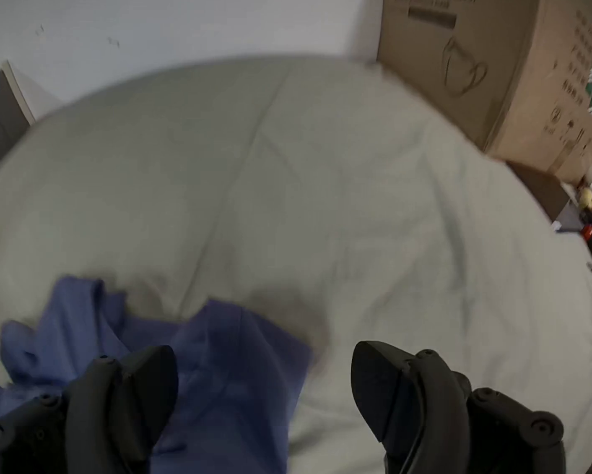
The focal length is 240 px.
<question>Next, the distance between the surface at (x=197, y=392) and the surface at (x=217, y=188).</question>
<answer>7.4 inches.</answer>
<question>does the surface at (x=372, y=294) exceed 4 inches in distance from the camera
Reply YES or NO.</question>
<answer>YES.</answer>
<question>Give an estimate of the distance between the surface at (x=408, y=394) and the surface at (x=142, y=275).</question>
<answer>7.8 inches.</answer>
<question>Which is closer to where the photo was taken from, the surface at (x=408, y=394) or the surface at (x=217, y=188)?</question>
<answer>The surface at (x=408, y=394).</answer>
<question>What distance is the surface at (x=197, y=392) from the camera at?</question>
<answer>4.3 inches.</answer>
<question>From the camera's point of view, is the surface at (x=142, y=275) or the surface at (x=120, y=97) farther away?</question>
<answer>The surface at (x=120, y=97).</answer>
